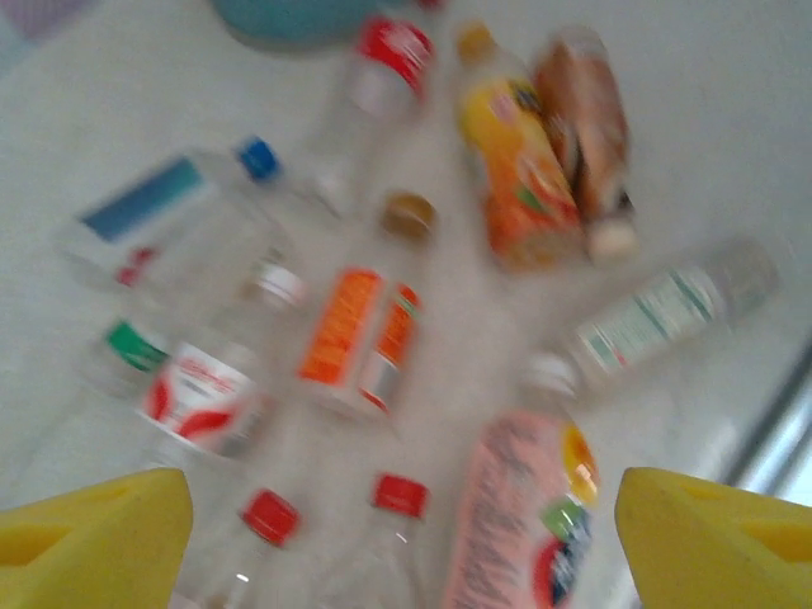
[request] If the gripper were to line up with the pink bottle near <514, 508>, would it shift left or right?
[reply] right
